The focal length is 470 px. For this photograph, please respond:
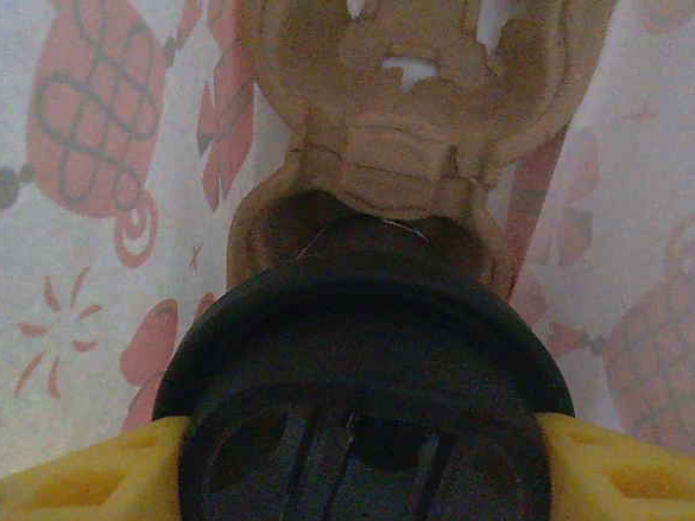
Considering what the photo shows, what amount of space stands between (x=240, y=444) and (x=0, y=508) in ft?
0.10

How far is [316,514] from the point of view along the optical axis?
0.08 meters

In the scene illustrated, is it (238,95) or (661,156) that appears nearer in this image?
(661,156)

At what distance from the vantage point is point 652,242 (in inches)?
4.28

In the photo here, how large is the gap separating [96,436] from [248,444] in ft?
0.11

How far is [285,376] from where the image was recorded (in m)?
0.07

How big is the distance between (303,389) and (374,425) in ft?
0.05

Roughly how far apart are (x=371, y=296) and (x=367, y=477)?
0.03 meters

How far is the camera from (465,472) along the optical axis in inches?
3.04

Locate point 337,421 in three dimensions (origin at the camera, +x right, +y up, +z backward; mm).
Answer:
(-2, -26, -75)

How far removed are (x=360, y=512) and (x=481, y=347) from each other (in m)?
0.04

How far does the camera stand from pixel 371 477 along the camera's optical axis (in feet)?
0.26

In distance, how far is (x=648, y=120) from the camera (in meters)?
0.12

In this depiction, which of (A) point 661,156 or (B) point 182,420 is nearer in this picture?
(B) point 182,420

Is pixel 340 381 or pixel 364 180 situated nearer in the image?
pixel 340 381

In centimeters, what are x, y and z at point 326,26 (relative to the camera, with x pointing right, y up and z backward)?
(-0.7, 7.4, -14.6)

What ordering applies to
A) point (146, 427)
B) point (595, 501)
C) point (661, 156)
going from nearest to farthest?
point (595, 501), point (146, 427), point (661, 156)

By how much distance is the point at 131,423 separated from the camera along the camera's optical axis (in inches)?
3.95

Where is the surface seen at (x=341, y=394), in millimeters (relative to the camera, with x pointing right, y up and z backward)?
(-1, -20, -70)

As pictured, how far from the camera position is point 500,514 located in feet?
0.26

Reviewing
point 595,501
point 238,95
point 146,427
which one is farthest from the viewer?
point 238,95

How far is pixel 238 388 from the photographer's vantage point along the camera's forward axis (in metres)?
0.07

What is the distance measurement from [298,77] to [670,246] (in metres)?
0.11
